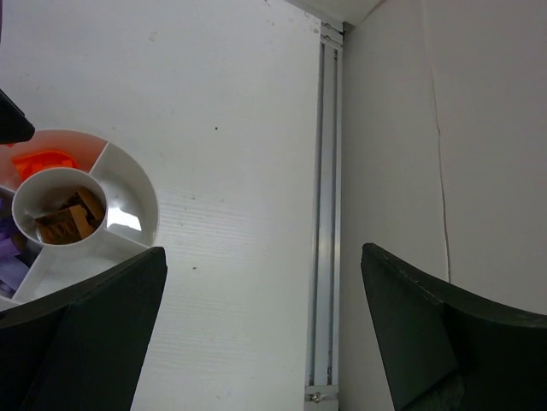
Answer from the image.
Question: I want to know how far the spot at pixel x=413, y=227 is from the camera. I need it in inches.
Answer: 18 inches from the camera.

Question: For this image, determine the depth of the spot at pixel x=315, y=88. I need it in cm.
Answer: Roughly 57 centimetres.

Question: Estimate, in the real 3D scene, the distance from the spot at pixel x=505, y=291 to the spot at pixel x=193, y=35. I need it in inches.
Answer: About 20 inches, straight-line.

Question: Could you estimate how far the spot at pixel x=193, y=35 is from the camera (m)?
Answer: Close to 0.48 metres.

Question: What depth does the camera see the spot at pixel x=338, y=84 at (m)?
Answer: Its depth is about 0.62 metres.

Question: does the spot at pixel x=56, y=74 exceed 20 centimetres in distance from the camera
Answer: yes

